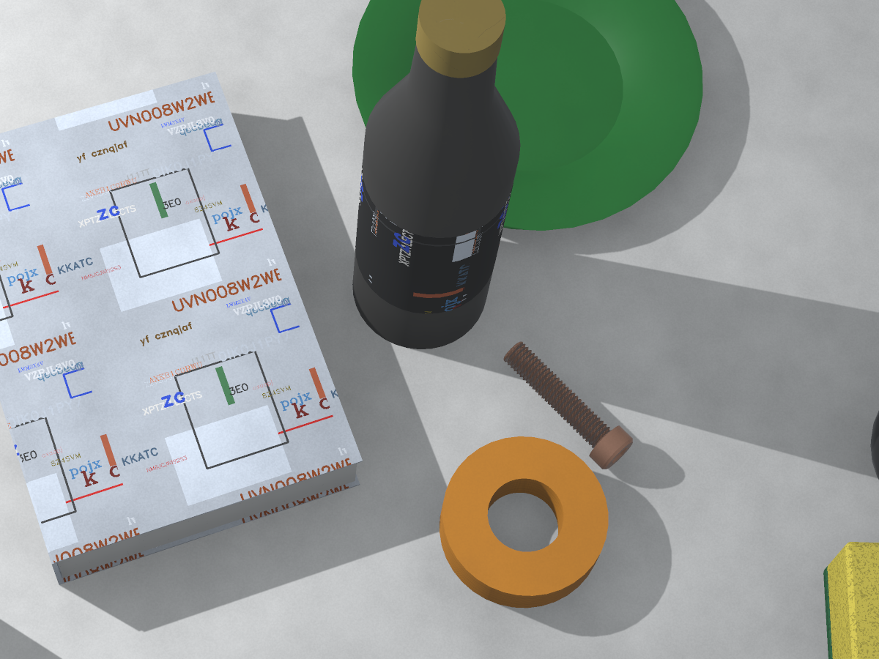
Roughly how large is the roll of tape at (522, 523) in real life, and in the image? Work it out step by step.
Physical size ≈ 7.2 cm
Opposite edges: (492, 601), (554, 442)
Size in the image = √((554 - 492)² + (601 - 442)²) = 171 px
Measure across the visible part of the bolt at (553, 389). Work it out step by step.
Physical size ≈ 6.7 cm
Opposite edges: (511, 347), (621, 457)
Size in the image = √((621 - 511)² + (457 - 347)²) = 156 px
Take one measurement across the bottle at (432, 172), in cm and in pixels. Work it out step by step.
Physical size ≈ 5.9 cm
Opposite edges: (362, 166), (513, 179)
Size in the image = √((513 - 362)² + (179 - 166)²) = 152 px
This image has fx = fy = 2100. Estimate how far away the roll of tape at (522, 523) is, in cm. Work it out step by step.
Depth = focal length × physical size / size in the image = 2100 × 7.2 / 171 = 88.4 cm
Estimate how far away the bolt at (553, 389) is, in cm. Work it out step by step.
Depth = focal length × physical size / size in the image = 2100 × 6.7 / 156 = 90.2 cm
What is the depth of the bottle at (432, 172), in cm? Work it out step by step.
Depth = focal length × physical size / size in the image = 2100 × 5.9 / 152 = 81.5 cm
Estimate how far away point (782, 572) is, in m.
0.892
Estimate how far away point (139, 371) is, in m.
0.873
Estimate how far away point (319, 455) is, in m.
0.864
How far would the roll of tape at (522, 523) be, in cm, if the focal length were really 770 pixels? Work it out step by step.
Depth = focal length × physical size / size in the image = 770 × 7.2 / 171 = 32.4 cm
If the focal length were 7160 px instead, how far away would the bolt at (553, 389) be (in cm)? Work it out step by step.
Depth = focal length × physical size / size in the image = 7160 × 6.7 / 156 = 307.5 cm
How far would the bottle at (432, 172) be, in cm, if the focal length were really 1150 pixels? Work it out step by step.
Depth = focal length × physical size / size in the image = 1150 × 5.9 / 152 = 44.6 cm
